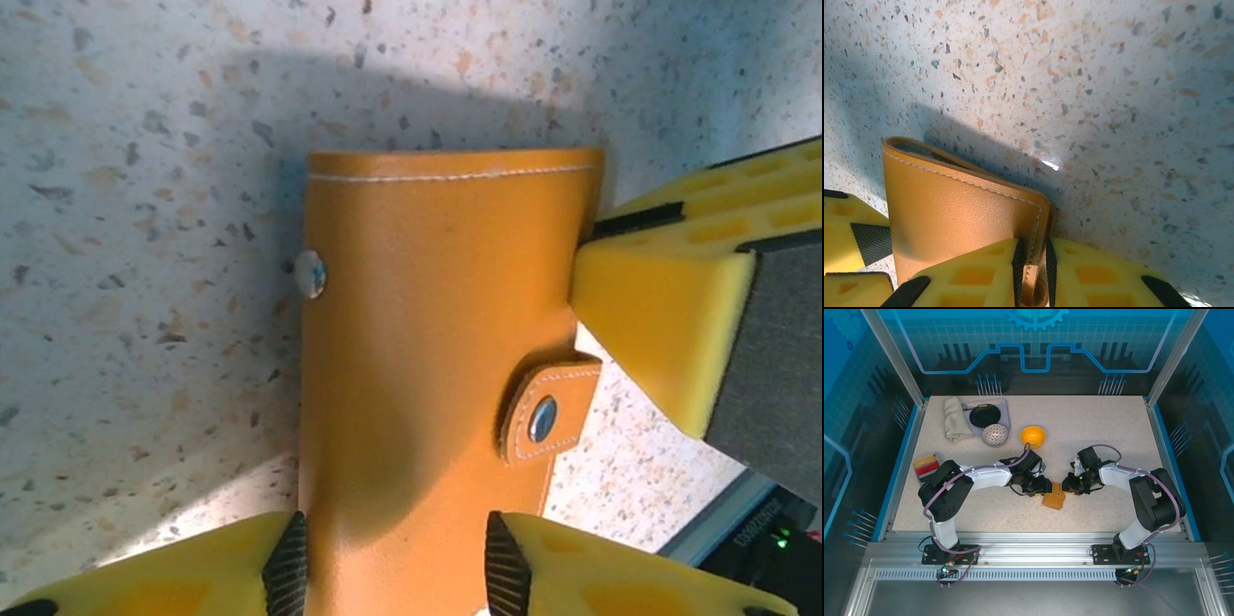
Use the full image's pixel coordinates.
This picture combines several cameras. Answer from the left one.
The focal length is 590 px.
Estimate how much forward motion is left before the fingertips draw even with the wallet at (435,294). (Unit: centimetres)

1.3 centimetres.

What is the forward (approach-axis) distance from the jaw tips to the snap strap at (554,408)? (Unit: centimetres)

3.2 centimetres.

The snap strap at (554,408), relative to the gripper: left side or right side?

Right.

